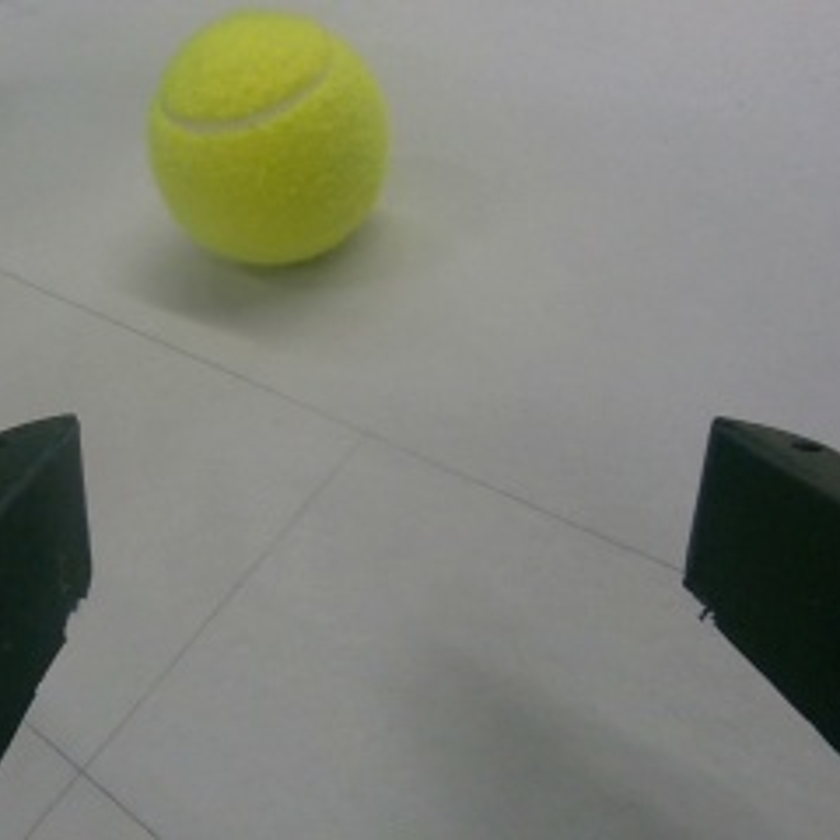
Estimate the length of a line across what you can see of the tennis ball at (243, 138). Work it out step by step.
True span ≈ 6.2 cm
Edges: (148, 138), (386, 138)
Span in the image = 386 − 148 = 238 px
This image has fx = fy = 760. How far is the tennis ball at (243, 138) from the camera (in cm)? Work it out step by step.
Distance from the camera = focal length × true span ÷ span in the image = 760 × 6.2 ÷ 238 = 19.8 cm
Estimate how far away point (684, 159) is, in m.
0.245
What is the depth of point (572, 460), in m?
0.169
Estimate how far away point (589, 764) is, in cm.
12.6
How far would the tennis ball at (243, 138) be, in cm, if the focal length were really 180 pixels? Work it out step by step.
Distance from the camera = focal length × true span ÷ span in the image = 180 × 6.2 ÷ 238 = 4.7 cm
